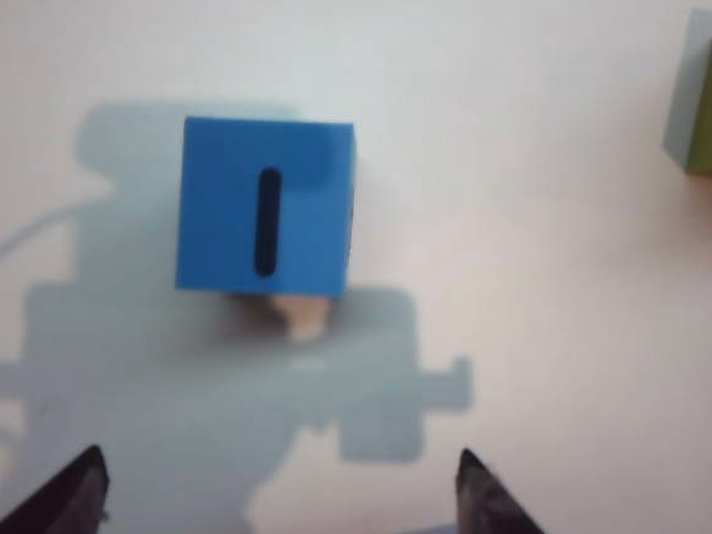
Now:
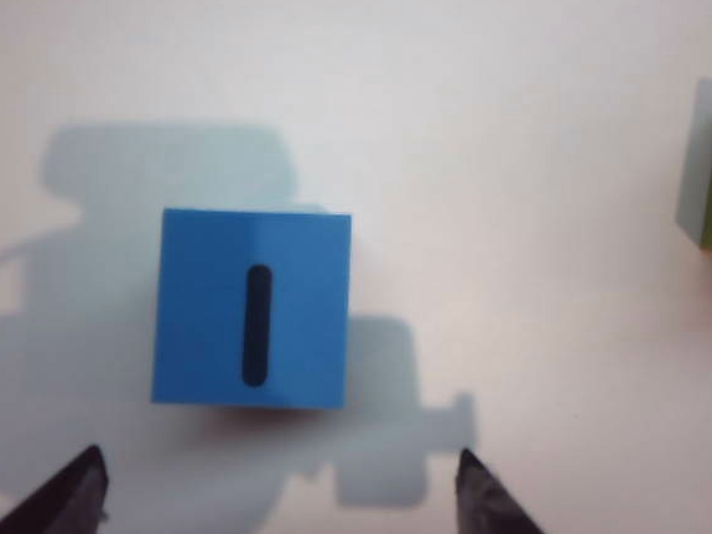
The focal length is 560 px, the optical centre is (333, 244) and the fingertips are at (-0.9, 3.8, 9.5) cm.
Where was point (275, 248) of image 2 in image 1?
[285, 153]
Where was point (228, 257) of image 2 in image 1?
[242, 161]
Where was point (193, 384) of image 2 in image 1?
[212, 272]
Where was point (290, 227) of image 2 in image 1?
[298, 134]
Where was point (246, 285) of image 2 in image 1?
[259, 187]
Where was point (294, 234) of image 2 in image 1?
[301, 140]
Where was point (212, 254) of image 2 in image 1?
[228, 158]
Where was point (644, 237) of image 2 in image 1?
[633, 162]
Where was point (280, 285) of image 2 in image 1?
[289, 186]
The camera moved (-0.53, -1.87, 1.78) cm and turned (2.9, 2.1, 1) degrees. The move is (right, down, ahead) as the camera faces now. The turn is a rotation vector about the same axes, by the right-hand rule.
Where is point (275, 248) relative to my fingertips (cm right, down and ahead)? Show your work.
Match in image 1: (285, 153)
Lens distortion: small
Without the rotation = (285, 153) rotated by (-2.9, -2.1, -1) degrees = (263, 183)
Disparity in y = 183 - 248 = -65 px
Pixels from centre = 183 - 244 = -61 px
Depth = (focal length * move down - pixels from centre * move ahead) / disparity = (560 * (-1.87) - (-61) * 1.78) / (-65) = (-1047.2 - (-108.58)) / (-65) = -938.62 / (-65) = 14.4 cm
Right of the camera = (x - centre x) * depth / focal length = (275 - 333) * 14.4 / 560 = -1.5 cm
Down from the camera = (y - centre y) * depth / focal length = (248 - 244) * 14.4 / 560 = 0.1 cm
From the fingertips = (right, down, depth) - fingertips = (-1.5, 0.1, 14.4) - (-0.9, 3.8, 9.5) = (-0.6, -3.7, 4.9) cm
If I closed now, would that point be between the fingertips? no
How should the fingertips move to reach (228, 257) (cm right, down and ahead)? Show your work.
Match in image 1: (242, 161)
Lens distortion: small
Without the rotation = (242, 161) rotated by (-2.9, -2.1, -1) degrees = (220, 191)
Disparity in y = 191 - 257 = -66 px
Pixels from centre = 191 - 244 = -53 px
Depth = (focal length * move down - pixels from centre * move ahead) / disparity = (560 * (-1.87) - (-53) * 1.78) / (-66) = (-1047.2 - (-94.34)) / (-66) = -952.86 / (-66) = 14.4 cm
Right of the camera = (x - centre x) * depth / focal length = (228 - 333) * 14.4 / 560 = -2.7 cm
Down from the camera = (y - centre y) * depth / focal length = (257 - 244) * 14.4 / 560 = 0.3 cm
From the fingertips = (right, down, depth) - fingertips = (-2.7, 0.3, 14.4) - (-0.9, 3.8, 9.5) = (-1.8, -3.5, 4.9) cm
If I closed now, would that point be between the fingertips? no
